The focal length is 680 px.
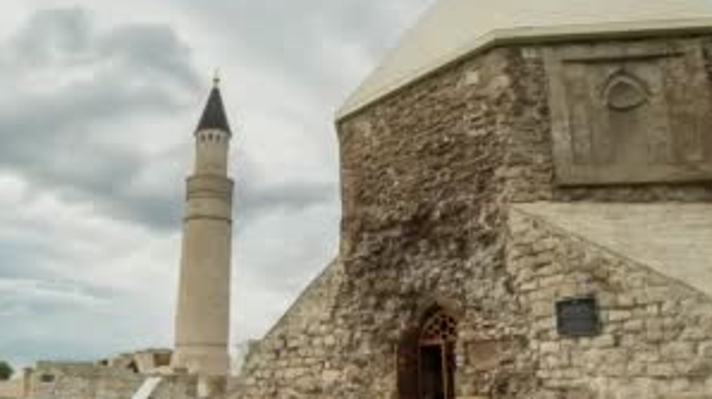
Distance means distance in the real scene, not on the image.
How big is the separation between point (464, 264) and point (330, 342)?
118 inches

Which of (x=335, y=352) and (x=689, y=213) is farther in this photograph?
(x=335, y=352)

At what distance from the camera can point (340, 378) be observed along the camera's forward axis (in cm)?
1150

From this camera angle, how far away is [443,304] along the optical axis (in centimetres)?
1045

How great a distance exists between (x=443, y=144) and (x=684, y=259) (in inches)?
160

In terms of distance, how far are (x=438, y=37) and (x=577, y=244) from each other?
17.0ft

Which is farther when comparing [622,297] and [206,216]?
[206,216]

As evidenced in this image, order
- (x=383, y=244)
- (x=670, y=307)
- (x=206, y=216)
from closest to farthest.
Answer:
(x=670, y=307)
(x=383, y=244)
(x=206, y=216)

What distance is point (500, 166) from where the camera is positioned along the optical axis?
10198 millimetres

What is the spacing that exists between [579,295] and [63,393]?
18709 mm

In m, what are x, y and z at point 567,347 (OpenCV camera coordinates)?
(2.59, 1.82, 8.55)

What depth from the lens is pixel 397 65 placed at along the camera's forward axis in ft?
42.0

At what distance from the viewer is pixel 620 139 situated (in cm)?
1026

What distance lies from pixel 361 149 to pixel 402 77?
1580 millimetres

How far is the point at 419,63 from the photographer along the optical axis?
12.0 m

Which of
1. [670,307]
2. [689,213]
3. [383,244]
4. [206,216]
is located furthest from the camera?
[206,216]

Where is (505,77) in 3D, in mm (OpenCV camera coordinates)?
(2270, -1867, 10512)

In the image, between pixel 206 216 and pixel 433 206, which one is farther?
pixel 206 216

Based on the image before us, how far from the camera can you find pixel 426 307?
1078cm

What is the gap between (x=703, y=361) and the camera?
738 cm

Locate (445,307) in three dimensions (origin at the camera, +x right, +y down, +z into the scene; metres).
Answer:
(1.34, 1.62, 10.40)

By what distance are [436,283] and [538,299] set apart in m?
1.99

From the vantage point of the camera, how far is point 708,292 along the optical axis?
7600 millimetres
